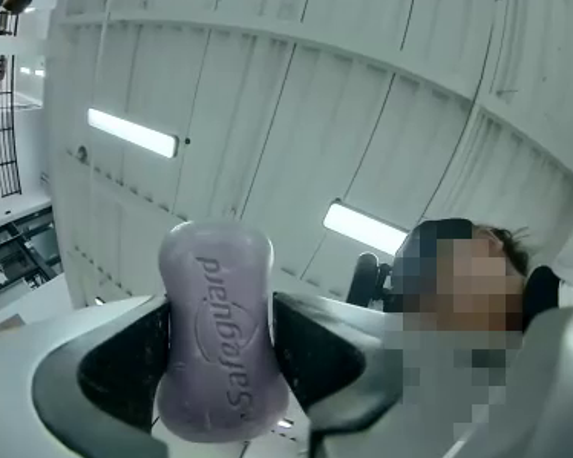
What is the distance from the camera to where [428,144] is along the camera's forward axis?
5.019 feet

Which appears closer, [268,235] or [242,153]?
[242,153]

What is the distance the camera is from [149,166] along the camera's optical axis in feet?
6.658

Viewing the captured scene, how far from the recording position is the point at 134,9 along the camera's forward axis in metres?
1.125

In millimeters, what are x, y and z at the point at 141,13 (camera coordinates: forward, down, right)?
(1139, -1816, -1123)

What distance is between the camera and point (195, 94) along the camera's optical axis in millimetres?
1618

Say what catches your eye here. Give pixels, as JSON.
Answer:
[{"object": "soap", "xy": [219, 328]}]

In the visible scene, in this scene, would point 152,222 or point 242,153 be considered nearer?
point 242,153

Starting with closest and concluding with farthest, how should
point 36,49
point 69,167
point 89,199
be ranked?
point 36,49 < point 69,167 < point 89,199

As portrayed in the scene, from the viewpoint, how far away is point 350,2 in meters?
1.153

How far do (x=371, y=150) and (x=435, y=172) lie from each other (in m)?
0.508

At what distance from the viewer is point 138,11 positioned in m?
1.130

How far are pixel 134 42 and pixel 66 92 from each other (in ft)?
4.653

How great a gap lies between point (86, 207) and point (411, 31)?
4201 millimetres

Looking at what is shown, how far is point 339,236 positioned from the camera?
1976 mm

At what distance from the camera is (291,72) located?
1.450 meters

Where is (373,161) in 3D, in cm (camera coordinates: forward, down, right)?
(165.7, -46.5, 64.4)

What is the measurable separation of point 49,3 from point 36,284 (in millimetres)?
6389
